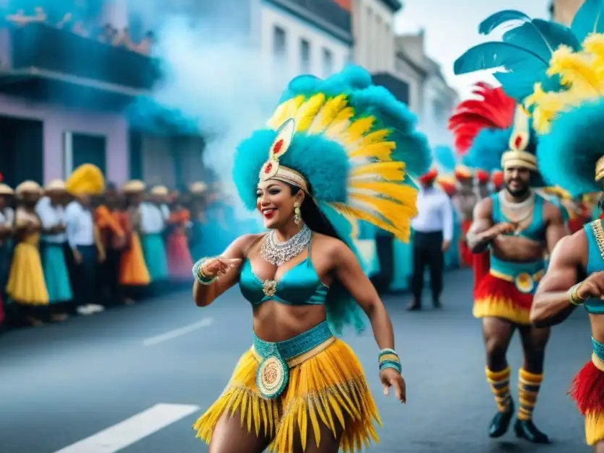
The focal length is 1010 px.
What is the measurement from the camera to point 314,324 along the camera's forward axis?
4312 millimetres

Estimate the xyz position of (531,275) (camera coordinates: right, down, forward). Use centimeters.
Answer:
(150, 32, 663)

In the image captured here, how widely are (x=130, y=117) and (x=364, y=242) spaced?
9.36 metres

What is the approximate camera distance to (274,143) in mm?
4463

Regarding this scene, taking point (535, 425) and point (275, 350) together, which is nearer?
point (275, 350)

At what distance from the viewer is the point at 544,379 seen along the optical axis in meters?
8.43

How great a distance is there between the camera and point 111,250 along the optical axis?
14.9m

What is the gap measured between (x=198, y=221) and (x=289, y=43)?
670 inches

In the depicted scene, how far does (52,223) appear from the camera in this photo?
13.0 metres

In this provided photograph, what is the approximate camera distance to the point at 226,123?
16.3 metres

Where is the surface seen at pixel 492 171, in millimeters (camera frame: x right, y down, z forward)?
(1414, -410, 7512)

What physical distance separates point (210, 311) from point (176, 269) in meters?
3.33

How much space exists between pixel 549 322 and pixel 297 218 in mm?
1155

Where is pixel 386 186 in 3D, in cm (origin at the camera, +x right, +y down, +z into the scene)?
(38, -18, 449)

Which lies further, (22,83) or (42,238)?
(22,83)

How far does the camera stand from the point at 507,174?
6.67 m

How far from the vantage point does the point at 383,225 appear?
4.55 meters

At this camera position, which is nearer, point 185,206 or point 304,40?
point 185,206

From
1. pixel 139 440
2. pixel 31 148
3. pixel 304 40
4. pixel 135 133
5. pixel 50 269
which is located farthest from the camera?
pixel 304 40

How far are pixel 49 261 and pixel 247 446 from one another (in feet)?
30.5

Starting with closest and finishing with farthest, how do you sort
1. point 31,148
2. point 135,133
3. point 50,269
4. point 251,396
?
point 251,396 → point 50,269 → point 31,148 → point 135,133

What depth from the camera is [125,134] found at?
23.9m

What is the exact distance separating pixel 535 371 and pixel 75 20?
17.0 meters
